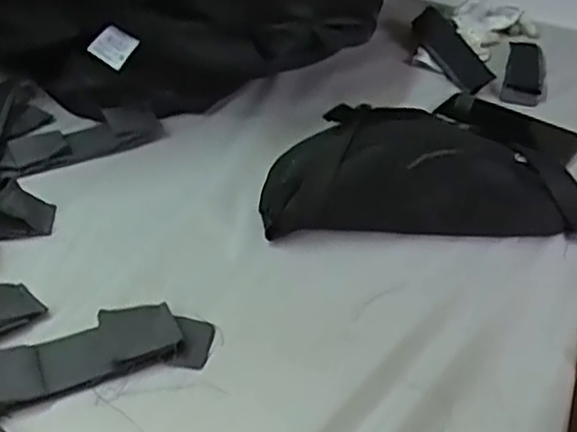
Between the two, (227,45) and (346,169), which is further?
(227,45)

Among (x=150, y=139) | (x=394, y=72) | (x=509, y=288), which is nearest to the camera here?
(x=509, y=288)

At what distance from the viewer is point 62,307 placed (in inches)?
20.65

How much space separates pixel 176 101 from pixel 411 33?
337 mm

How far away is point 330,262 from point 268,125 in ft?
0.75

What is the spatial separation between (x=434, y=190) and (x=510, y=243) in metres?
0.09

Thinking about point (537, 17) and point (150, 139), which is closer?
point (150, 139)

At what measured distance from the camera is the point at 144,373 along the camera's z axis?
477 mm

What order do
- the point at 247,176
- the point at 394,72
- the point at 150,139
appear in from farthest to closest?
the point at 394,72 > the point at 150,139 > the point at 247,176

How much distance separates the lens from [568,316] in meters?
0.55

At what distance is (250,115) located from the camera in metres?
0.76

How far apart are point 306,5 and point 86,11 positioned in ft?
0.75

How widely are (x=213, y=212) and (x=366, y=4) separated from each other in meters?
0.32

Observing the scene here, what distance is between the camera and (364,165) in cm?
60.3

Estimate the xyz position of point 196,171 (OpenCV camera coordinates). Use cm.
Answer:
(-9.4, -4.5, 69.0)

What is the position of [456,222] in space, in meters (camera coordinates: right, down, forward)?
(0.153, 0.006, 0.609)

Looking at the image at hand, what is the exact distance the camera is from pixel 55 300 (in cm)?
53.3

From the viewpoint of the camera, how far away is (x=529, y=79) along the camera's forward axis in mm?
802

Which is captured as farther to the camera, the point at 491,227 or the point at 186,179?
the point at 186,179

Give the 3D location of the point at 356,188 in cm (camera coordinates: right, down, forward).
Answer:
(6.1, -2.5, 60.3)

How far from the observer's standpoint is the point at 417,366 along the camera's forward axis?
1.606 ft

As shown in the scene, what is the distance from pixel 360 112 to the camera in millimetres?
612
